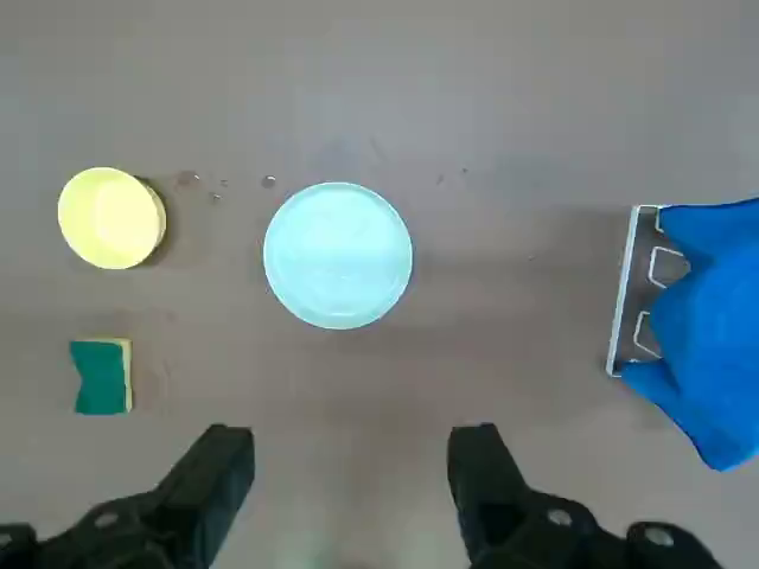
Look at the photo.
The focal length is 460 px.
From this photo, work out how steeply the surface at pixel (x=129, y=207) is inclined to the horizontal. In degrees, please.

2

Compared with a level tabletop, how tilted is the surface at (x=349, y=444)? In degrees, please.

0

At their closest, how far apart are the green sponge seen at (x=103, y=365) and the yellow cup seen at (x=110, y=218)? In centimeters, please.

10

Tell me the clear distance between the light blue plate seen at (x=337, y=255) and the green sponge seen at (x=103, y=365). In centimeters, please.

21

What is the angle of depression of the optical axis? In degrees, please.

78

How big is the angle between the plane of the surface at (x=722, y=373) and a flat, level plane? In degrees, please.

18

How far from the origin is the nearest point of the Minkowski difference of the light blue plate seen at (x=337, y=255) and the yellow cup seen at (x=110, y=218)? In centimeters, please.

12

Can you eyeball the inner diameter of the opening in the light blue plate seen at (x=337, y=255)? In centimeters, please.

17

